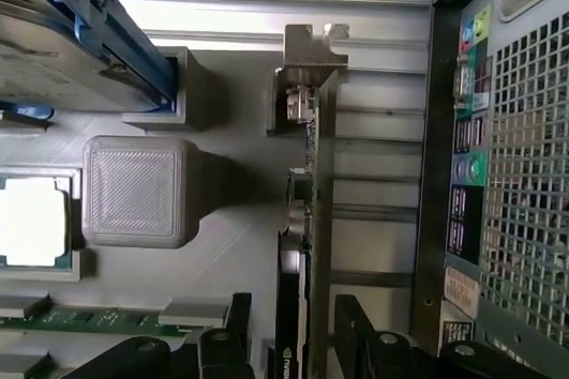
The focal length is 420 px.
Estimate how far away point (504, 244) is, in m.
0.175
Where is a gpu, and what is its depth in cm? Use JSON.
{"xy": [292, 272], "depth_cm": 17.3}
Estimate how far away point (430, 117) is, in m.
0.229
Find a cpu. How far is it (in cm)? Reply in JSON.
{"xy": [28, 223], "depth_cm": 23.8}
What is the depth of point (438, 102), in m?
0.228
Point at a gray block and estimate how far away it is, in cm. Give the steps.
Position in the image: (135, 193)
Opposite edges: (142, 136), (142, 247)
Span in pixels = 247 − 136 = 111 px
True span ≈ 2.9 cm
Depth = focal length × true span / span in pixels = 420 × 2.9 / 111 = 11.0 cm
